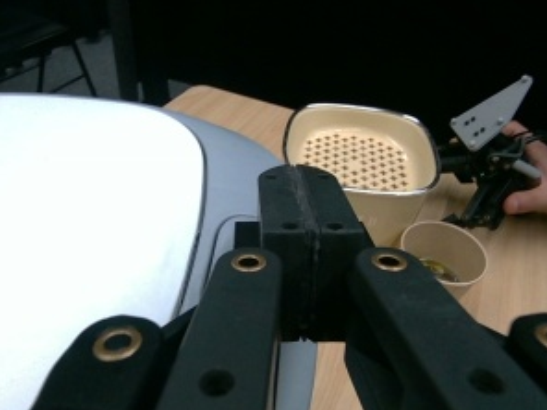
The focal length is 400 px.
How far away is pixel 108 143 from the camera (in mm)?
151

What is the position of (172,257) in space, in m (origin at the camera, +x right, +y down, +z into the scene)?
(-0.029, 0.015, 0.113)

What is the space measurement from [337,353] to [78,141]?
29.5 cm

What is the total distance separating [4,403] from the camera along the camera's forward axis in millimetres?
82

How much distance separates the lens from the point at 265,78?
107.8cm

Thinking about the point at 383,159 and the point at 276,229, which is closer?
the point at 276,229

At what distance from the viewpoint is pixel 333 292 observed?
0.288 feet

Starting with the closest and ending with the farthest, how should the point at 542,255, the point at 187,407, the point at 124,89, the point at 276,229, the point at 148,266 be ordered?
the point at 187,407 < the point at 276,229 < the point at 148,266 < the point at 542,255 < the point at 124,89

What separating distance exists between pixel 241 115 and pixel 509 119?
1.285 ft

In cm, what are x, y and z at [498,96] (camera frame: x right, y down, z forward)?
(23.5, -11.3, 42.3)

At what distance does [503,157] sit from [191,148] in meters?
0.384

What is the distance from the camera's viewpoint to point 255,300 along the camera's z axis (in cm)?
6.7

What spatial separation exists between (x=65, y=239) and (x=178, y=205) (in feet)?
0.114

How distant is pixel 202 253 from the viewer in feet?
0.347

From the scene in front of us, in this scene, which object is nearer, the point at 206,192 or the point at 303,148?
the point at 206,192

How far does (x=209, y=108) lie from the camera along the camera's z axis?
2.231ft

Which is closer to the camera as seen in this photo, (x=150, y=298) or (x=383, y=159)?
(x=150, y=298)

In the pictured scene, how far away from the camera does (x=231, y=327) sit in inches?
2.37

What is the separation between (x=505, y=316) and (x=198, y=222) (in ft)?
1.277

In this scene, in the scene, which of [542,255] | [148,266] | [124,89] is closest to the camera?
[148,266]

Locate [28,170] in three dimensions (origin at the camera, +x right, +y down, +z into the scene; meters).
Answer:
(-0.085, -0.012, 0.137)

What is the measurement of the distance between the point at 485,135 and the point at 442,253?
13.6cm

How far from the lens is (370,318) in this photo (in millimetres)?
69
